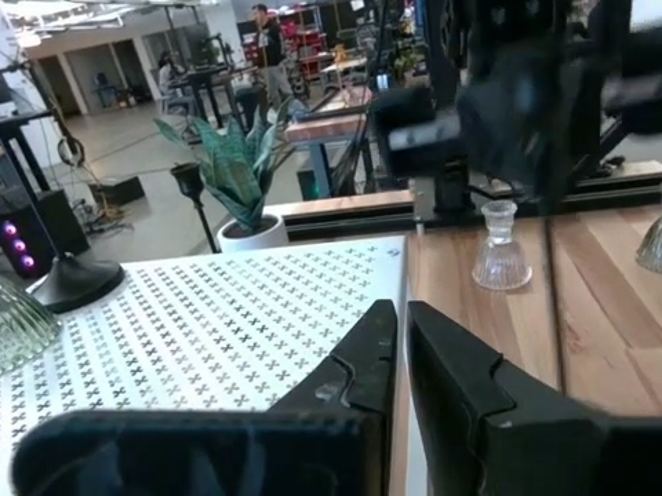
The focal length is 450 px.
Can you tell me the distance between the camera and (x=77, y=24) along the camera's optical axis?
4490 millimetres

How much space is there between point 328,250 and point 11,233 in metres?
3.384

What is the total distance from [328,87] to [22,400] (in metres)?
2.191

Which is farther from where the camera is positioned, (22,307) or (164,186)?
(164,186)

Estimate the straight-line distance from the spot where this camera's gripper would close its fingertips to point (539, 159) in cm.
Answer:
15.4

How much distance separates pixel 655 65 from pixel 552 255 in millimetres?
343

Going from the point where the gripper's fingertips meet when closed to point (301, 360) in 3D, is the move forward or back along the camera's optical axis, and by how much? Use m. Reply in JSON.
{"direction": "forward", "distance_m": 0.122}

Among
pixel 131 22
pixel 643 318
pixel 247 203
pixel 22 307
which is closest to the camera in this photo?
pixel 22 307

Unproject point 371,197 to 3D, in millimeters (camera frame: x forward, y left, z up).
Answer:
(848, -79, 95)

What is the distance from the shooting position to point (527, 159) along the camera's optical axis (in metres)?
0.221

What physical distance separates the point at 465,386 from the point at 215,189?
21.82 inches

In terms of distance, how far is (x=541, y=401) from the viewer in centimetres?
5.8

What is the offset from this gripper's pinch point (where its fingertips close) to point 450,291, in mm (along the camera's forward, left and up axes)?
(421, -127, -32)

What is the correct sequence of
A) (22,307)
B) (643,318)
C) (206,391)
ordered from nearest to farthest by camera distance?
(206,391), (22,307), (643,318)

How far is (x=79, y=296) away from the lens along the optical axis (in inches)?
13.41

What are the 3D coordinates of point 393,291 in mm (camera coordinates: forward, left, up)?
(270, -38, -26)

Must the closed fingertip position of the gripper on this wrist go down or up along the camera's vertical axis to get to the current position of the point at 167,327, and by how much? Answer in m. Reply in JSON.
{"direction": "down", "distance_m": 0.030}

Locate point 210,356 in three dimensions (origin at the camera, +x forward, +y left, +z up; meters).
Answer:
(0.251, 0.066, -0.060)

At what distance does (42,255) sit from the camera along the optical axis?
311.1 cm

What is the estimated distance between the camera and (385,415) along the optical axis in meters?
0.060

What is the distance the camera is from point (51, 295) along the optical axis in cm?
34.2

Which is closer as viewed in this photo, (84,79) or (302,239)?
(302,239)

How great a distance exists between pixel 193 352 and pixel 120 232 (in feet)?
11.215

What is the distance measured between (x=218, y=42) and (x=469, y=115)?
16.492 feet

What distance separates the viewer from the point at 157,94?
15.826 ft

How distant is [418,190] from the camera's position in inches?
30.60

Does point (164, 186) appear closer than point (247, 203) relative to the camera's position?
No
